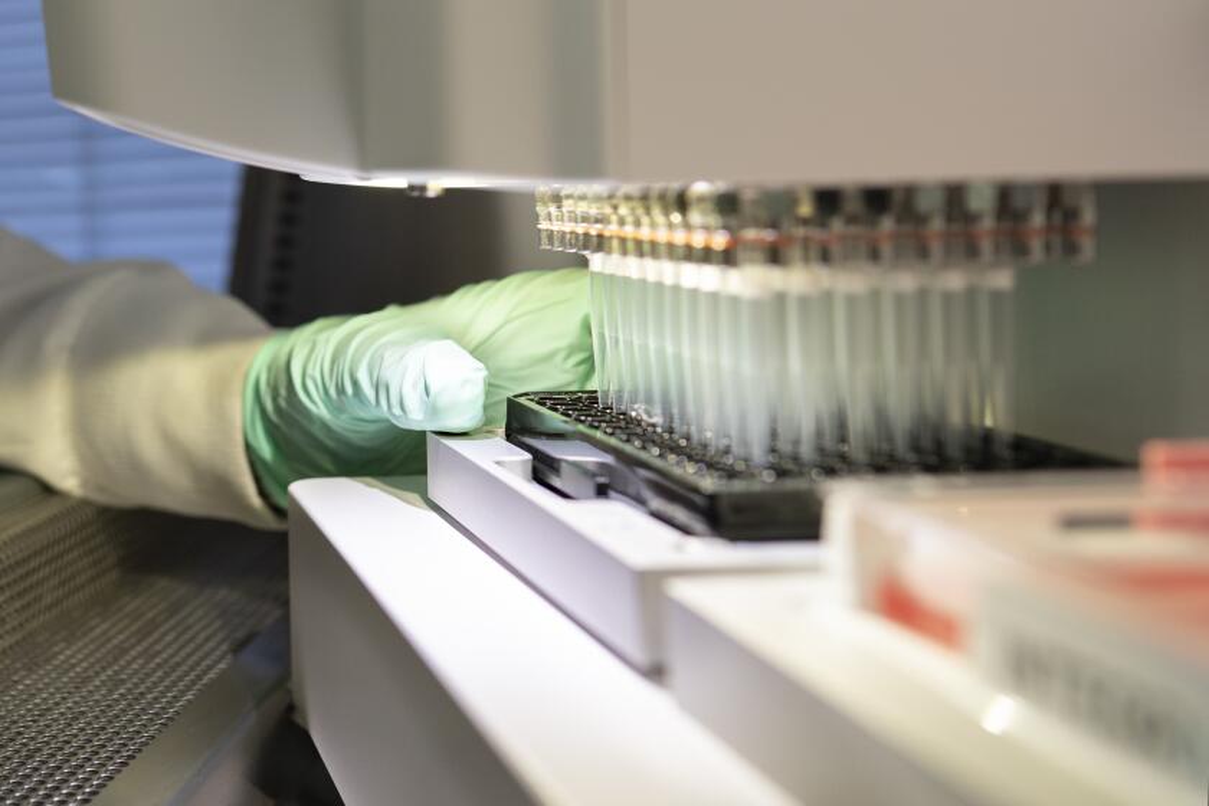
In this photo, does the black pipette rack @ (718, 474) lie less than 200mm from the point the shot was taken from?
no

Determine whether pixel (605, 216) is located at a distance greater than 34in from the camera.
no

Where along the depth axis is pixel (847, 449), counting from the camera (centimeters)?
approximately 48.4cm

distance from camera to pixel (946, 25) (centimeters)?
approximately 42.8cm

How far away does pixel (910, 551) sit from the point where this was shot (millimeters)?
approximately 385mm

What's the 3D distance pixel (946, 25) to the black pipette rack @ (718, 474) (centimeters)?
approximately 10.3cm

